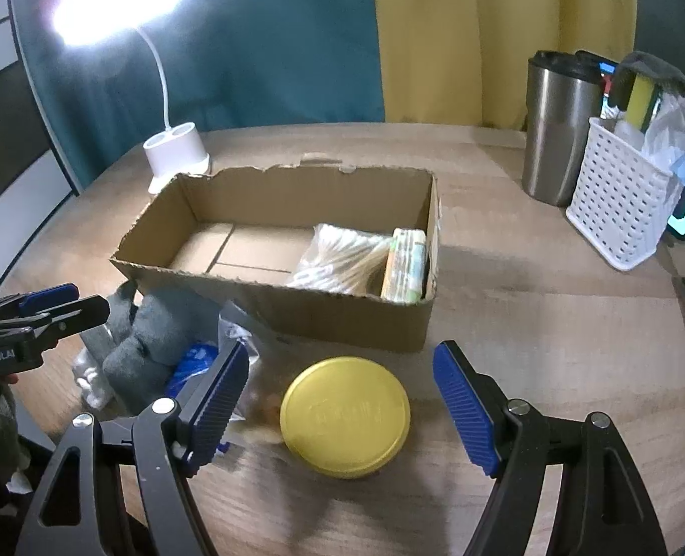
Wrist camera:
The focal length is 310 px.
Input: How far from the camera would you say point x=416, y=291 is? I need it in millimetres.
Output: approx. 177 mm
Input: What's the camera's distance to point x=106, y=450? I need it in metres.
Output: approx. 0.06 m
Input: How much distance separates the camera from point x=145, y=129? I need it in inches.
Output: approx. 22 in
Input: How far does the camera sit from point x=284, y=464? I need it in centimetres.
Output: approx. 16 cm
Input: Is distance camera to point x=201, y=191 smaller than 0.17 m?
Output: no
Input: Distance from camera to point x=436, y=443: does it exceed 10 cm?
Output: yes
